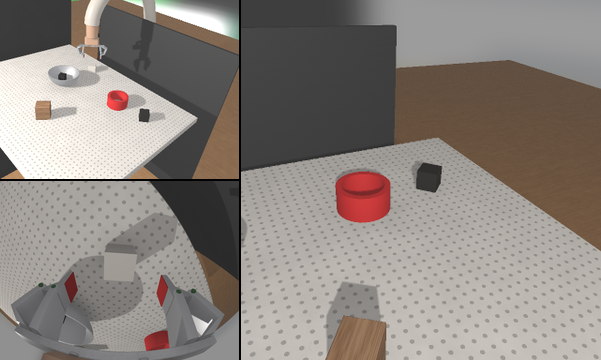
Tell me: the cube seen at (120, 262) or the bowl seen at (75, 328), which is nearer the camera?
the cube
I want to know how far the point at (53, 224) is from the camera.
Around 5.9 inches.
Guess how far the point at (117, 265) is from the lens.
That's 5.6 inches.
